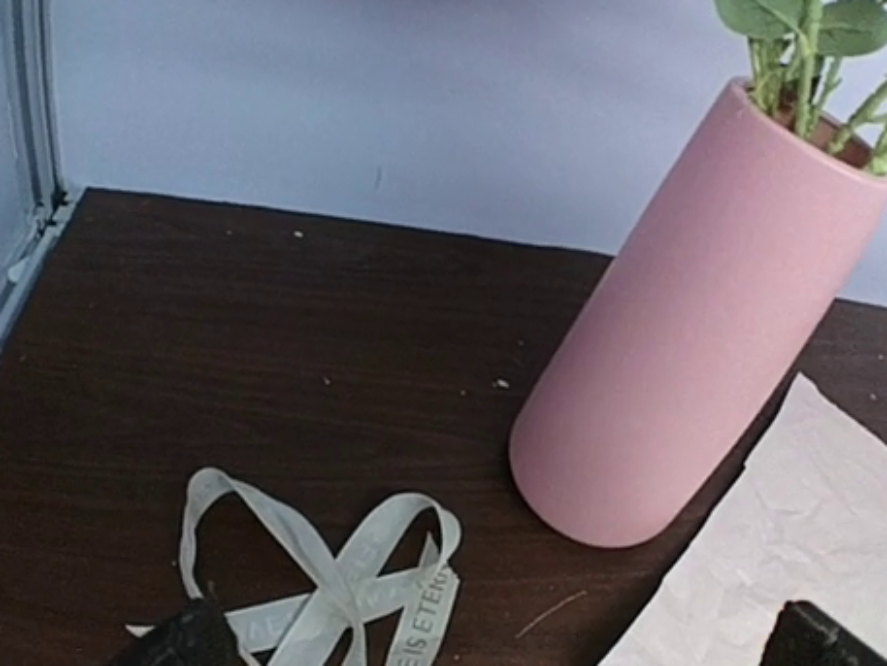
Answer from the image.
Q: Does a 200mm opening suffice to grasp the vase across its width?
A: Yes.
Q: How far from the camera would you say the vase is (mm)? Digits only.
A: 247
